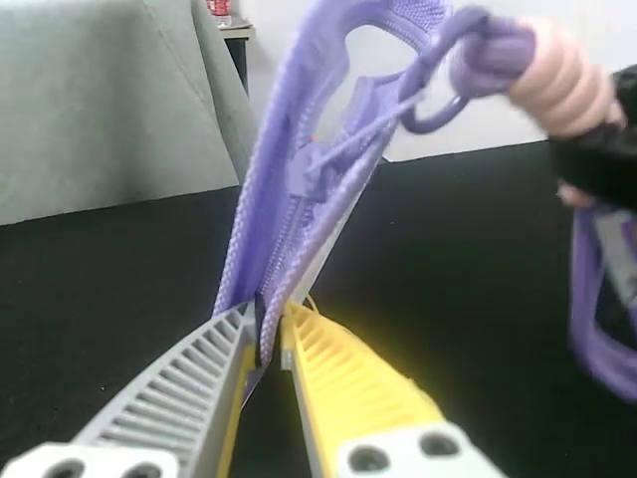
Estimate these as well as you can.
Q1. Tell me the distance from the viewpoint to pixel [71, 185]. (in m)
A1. 0.456

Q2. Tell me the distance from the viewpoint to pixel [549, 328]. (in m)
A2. 0.321

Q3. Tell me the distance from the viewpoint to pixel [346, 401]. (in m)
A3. 0.090

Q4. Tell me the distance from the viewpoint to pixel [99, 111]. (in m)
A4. 0.440

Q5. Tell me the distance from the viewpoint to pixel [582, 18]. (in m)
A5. 0.780

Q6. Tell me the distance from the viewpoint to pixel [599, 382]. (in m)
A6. 0.279

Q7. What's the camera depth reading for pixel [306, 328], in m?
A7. 0.117

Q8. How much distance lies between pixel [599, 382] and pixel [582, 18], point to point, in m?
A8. 0.743

